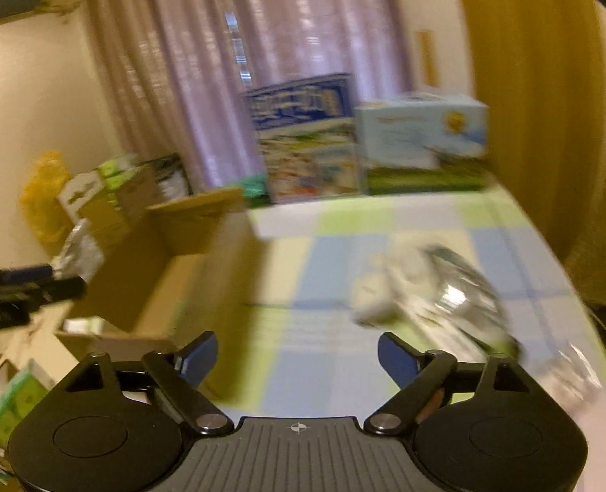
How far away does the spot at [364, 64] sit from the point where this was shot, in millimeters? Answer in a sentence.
Relative to the camera, the spot at [364, 64] sits at a depth of 1224 mm.
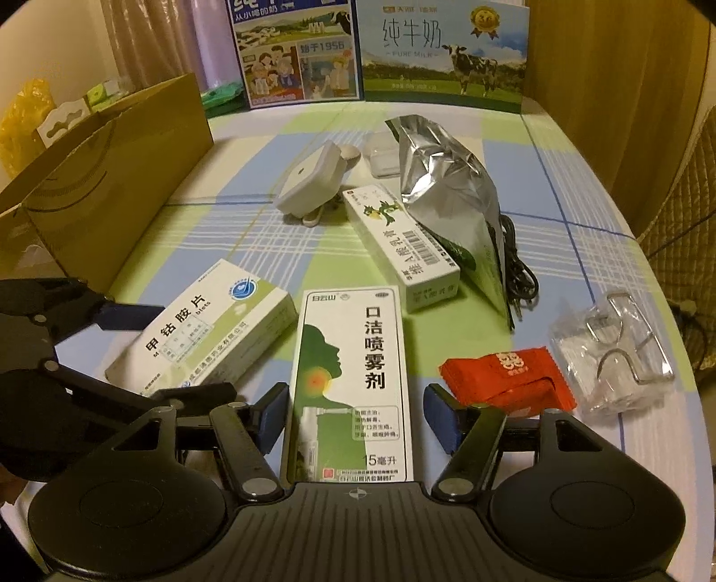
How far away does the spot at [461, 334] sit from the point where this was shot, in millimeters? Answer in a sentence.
Relative to the camera, the spot at [461, 334] sits at a depth of 201 mm.
